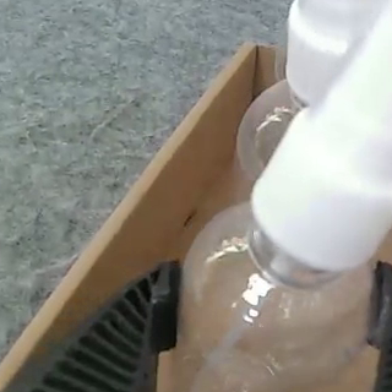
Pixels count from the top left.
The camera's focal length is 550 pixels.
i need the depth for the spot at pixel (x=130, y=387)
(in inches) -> Estimated at 3.9 inches.
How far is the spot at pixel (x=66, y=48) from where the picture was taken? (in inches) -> Maybe 11.6 inches.
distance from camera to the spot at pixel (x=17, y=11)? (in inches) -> The spot at pixel (x=17, y=11) sits about 12.2 inches away.
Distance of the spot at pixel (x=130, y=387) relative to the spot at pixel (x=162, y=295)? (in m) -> Around 0.028 meters, point to point.
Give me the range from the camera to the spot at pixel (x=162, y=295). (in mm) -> Somewhere near 125 millimeters.
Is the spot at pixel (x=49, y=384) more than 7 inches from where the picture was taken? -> no
